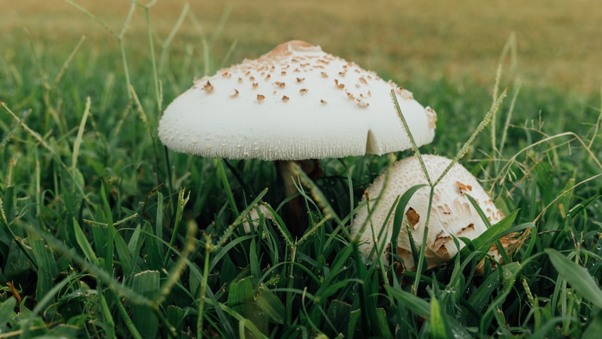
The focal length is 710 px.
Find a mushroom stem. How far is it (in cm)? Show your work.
Location: (290, 189)
Opposite edges: (294, 236), (299, 160)
Apparent size = √((299 - 294)² + (236 - 160)²) = 76 px
True size ≈ 4.7 cm
Distance = focal length × true size / apparent size = 710 × 4.7 / 76 = 43.9 cm
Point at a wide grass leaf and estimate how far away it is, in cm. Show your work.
Location: (270, 304)
Opposite edges: (258, 288), (283, 323)
Apparent size = √((283 - 258)² + (323 - 288)²) = 43 px
True size ≈ 2.1 cm
Distance = focal length × true size / apparent size = 710 × 2.1 / 43 = 34.7 cm
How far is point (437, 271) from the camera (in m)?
0.38
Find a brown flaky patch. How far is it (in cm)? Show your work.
Location: (285, 49)
Opposite edges: (265, 55), (312, 44)
Apparent size = √((312 - 265)² + (55 - 44)²) = 48 px
True size ≈ 2.9 cm
Distance = focal length × true size / apparent size = 710 × 2.9 / 48 = 42.9 cm
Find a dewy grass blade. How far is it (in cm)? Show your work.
Location: (80, 135)
Opposite edges: (73, 176), (88, 96)
Apparent size = √((88 - 73)² + (176 - 96)²) = 81 px
True size ≈ 4.9 cm
Distance = focal length × true size / apparent size = 710 × 4.9 / 81 = 43.0 cm
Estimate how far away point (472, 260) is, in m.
0.37
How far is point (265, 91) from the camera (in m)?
0.38
